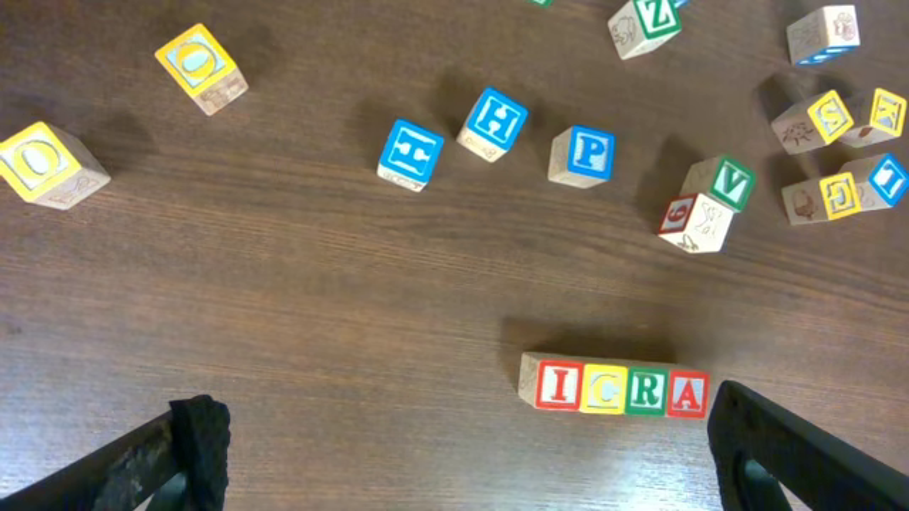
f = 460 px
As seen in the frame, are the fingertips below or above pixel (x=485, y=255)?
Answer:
below
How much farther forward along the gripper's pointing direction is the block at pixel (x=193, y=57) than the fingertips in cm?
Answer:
19.6 centimetres
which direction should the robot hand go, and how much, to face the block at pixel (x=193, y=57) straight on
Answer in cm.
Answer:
14.0 centimetres left, 6.0 centimetres up
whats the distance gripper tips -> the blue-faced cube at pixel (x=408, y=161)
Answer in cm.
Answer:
19.6 centimetres
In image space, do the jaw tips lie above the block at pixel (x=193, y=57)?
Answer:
no
